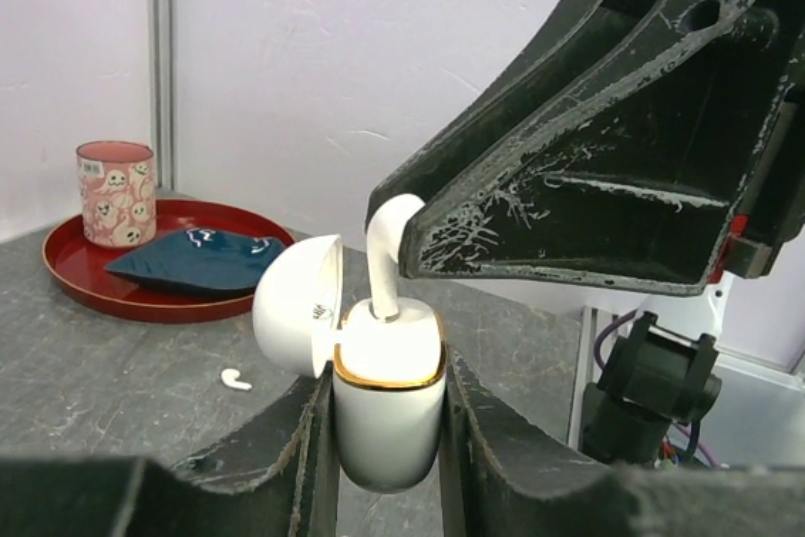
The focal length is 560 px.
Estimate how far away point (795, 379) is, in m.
0.730
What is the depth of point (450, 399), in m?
0.112
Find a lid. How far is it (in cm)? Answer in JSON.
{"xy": [297, 294], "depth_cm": 11.9}
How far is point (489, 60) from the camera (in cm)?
72.1
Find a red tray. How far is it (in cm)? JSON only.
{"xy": [76, 262], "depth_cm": 66.8}
